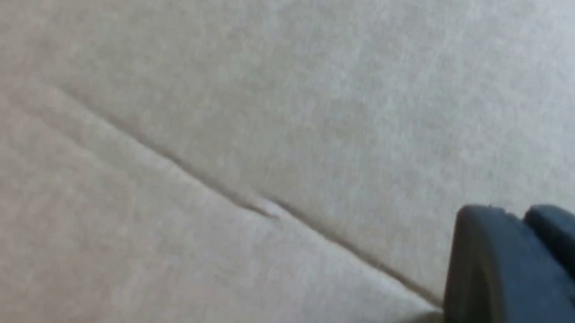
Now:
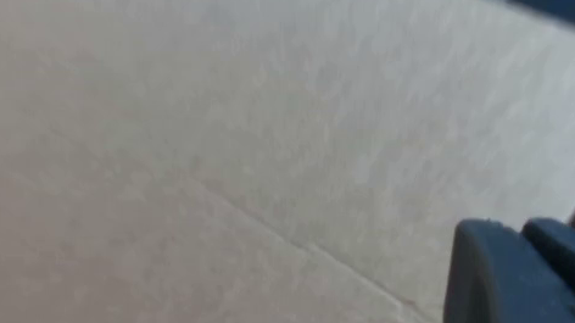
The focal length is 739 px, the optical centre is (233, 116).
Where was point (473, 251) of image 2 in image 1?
on the gripper
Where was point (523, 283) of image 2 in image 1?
on the gripper
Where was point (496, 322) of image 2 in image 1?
on the gripper
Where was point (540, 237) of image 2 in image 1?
on the gripper
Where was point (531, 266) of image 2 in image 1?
on the gripper
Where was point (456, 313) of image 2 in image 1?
on the gripper
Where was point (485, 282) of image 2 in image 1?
on the gripper
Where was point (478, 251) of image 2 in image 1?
on the gripper
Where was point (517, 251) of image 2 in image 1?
on the gripper
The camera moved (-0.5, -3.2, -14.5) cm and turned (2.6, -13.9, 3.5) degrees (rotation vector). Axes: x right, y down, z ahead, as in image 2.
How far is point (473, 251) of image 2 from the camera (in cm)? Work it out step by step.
Match in image 1: it moves with the camera, so can't triangulate
Depth ≈ 10.5 cm
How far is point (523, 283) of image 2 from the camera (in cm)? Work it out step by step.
Match in image 1: it moves with the camera, so can't triangulate
Depth ≈ 9.4 cm
